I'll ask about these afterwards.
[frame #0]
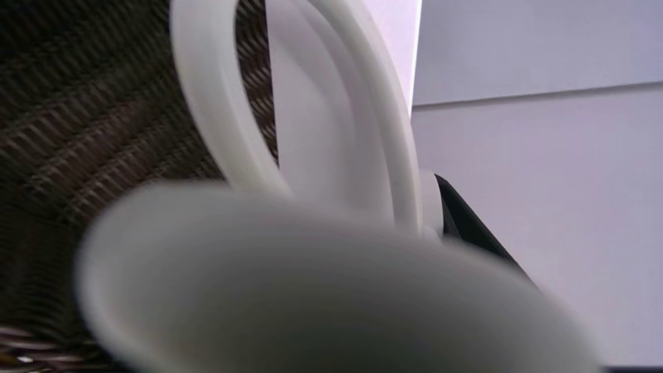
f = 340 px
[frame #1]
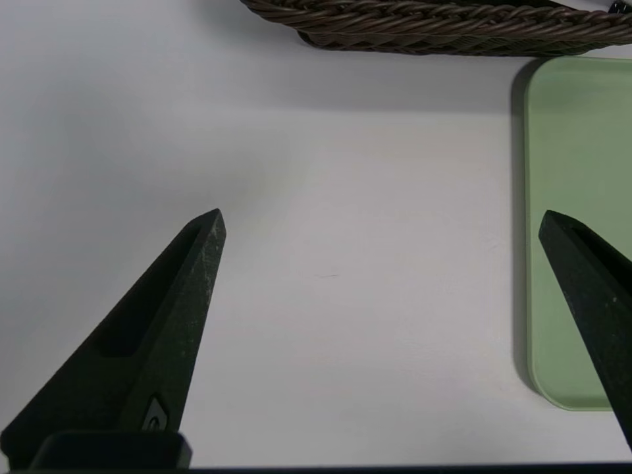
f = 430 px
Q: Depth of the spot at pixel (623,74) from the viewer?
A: Somewhere near 32.1 cm.
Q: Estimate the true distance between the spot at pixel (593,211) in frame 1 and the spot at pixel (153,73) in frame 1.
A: My estimate is 35.6 cm.
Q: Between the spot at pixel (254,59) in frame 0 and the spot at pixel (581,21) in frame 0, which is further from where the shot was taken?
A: The spot at pixel (581,21) in frame 0 sits farther back.
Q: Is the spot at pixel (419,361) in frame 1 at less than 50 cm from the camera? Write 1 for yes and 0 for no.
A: 1
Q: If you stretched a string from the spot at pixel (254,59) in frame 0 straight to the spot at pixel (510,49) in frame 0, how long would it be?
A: I'd say 36.8 cm.
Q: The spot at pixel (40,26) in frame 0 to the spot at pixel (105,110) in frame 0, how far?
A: ~4.8 cm
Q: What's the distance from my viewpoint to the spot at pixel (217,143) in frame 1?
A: I'd estimate 32.8 cm.
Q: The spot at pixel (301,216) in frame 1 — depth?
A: Close to 32.0 cm.
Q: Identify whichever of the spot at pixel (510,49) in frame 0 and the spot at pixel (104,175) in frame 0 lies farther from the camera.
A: Probably the spot at pixel (510,49) in frame 0.
